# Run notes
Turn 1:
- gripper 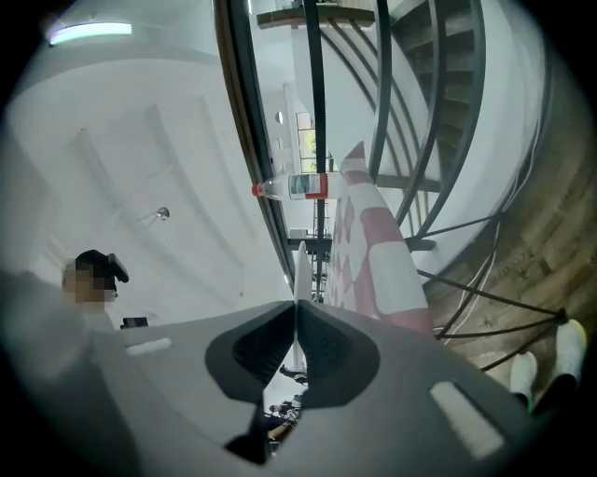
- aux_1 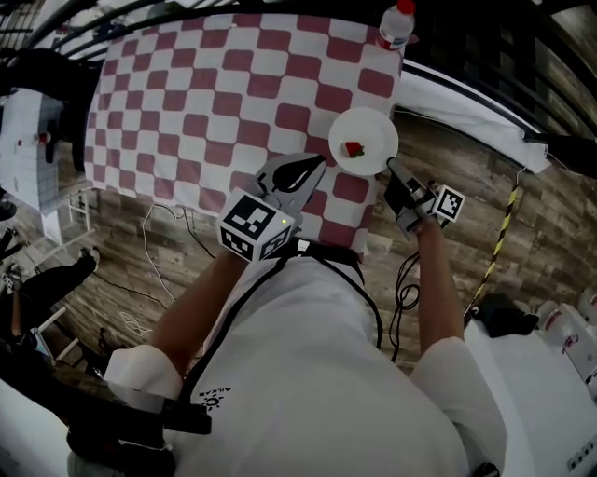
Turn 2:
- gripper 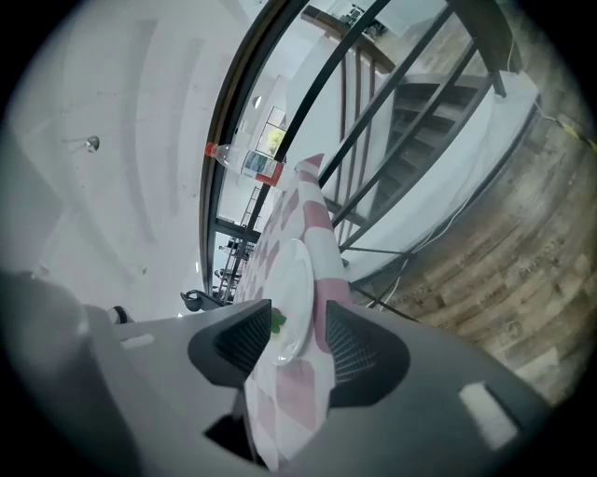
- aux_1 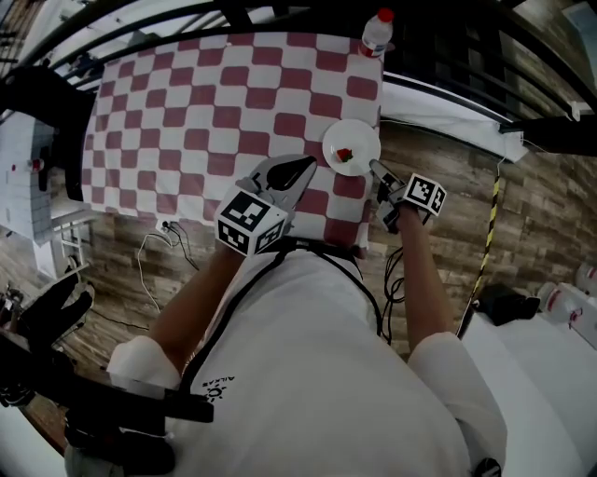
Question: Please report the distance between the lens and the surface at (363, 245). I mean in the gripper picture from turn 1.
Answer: 19.0 cm.

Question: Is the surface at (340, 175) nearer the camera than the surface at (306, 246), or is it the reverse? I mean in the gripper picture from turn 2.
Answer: The surface at (306, 246).

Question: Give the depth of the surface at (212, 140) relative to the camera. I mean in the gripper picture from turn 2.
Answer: 36.6 cm.

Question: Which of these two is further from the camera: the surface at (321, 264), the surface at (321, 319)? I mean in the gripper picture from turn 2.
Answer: The surface at (321, 264).

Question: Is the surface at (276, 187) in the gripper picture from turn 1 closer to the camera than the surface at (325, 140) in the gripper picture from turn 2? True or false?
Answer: True.

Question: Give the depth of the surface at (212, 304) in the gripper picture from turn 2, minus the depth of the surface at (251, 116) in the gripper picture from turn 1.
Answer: 66.5 cm.

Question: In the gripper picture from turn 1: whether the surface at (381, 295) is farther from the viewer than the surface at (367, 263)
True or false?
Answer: False.

